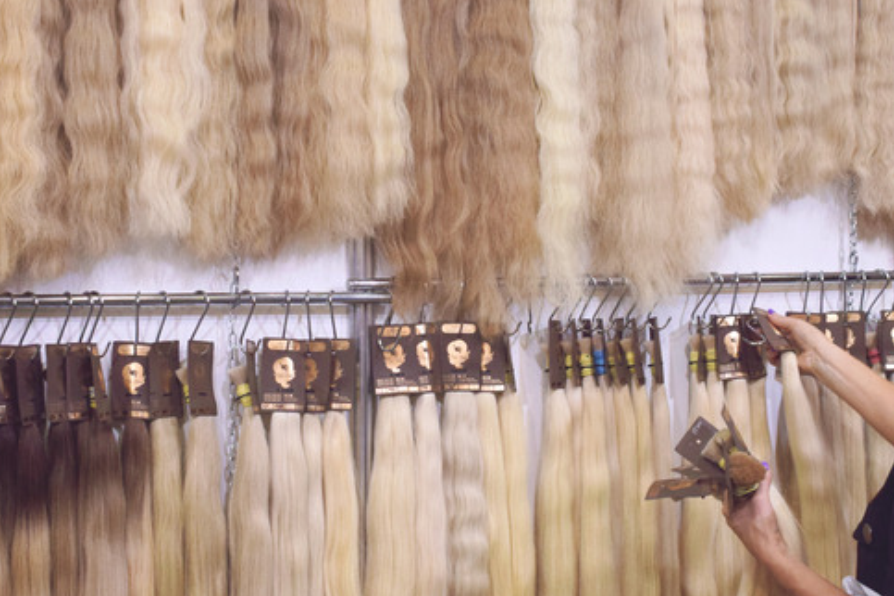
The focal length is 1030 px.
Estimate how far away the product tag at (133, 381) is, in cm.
224.4
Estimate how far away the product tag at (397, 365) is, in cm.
241.2
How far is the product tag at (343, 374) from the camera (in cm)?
238.5
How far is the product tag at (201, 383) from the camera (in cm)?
229.3
